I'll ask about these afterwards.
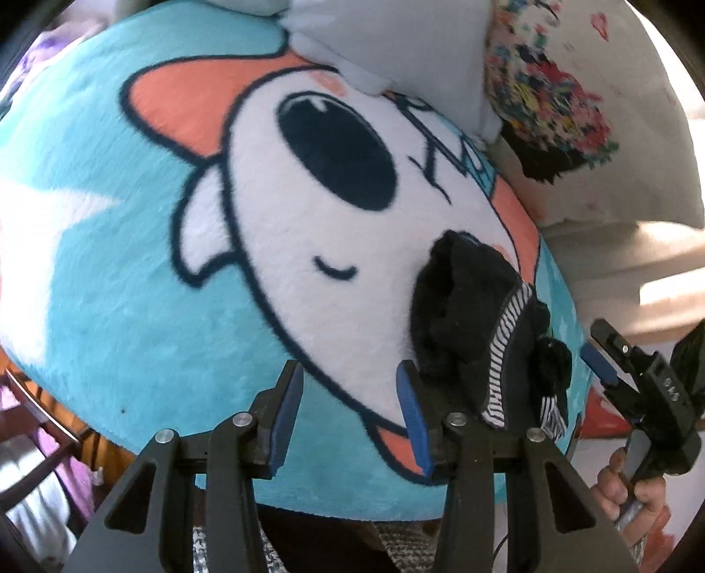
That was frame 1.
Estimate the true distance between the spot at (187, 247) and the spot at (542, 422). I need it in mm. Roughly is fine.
364 millimeters
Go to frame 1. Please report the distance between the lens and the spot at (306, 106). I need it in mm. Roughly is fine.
159 millimeters
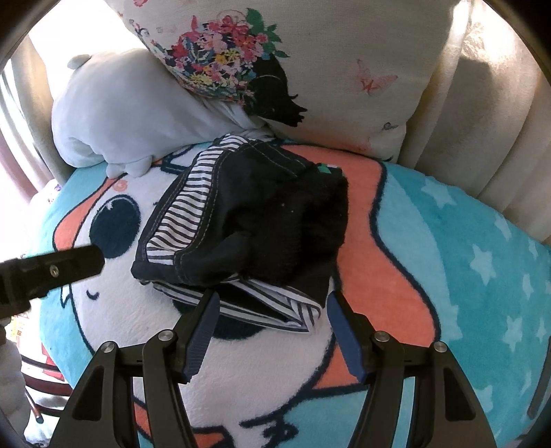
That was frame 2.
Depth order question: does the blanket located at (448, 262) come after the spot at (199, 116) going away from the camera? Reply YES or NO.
NO
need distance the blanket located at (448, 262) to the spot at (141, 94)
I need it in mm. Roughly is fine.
406 millimeters
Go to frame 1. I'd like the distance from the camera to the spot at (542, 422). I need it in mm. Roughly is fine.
228 millimeters
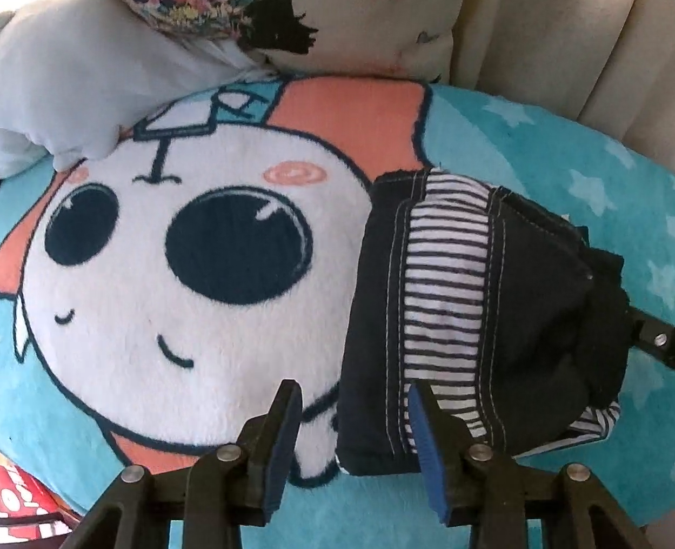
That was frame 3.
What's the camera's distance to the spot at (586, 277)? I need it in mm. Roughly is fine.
122 millimeters
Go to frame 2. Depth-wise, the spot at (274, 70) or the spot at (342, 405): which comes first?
the spot at (342, 405)
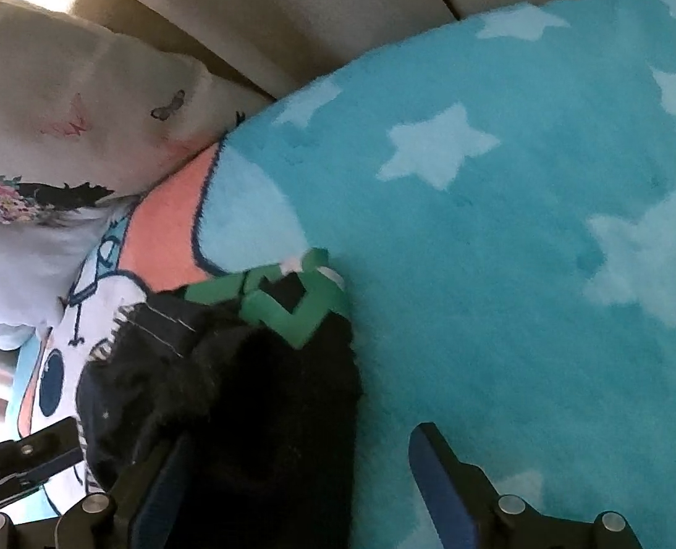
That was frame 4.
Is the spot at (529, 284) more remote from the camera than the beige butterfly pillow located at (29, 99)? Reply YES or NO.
NO
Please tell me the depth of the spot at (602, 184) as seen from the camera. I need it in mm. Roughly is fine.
122 millimeters
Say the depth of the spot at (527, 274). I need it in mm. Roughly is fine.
126 millimeters
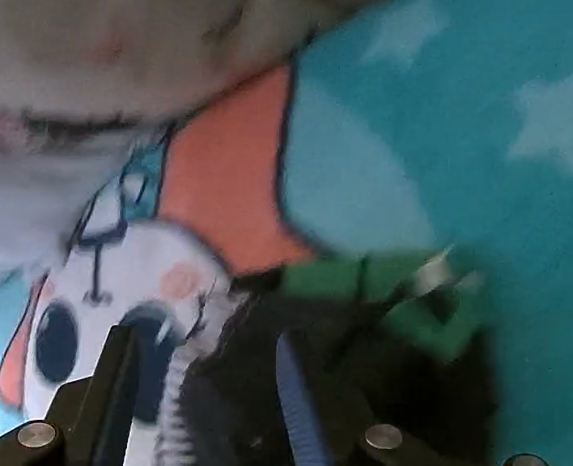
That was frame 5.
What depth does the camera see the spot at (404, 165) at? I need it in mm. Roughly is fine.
245 millimeters
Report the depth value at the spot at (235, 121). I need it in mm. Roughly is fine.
344 millimeters
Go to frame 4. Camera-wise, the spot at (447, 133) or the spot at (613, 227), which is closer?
the spot at (613, 227)
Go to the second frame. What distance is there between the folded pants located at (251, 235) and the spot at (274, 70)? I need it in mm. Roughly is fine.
139 millimeters
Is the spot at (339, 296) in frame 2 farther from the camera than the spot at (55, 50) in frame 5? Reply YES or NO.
NO
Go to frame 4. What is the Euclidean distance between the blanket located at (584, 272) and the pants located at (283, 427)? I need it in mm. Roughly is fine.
118 millimeters
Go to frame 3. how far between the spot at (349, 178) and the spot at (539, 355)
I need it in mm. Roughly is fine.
171 millimeters
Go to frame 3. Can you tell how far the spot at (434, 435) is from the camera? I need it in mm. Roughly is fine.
81 millimeters
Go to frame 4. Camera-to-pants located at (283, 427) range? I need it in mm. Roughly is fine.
116 millimeters
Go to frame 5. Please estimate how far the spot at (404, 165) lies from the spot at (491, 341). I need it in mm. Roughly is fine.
98 millimeters
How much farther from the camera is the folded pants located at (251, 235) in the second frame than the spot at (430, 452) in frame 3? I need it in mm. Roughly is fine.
59 millimeters
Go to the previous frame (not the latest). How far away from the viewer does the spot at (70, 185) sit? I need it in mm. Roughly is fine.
264 millimeters
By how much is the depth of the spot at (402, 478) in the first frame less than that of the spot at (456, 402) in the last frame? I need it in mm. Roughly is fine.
31 millimeters
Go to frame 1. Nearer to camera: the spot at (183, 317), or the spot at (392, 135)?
the spot at (183, 317)
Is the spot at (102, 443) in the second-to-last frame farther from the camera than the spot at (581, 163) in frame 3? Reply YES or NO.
NO
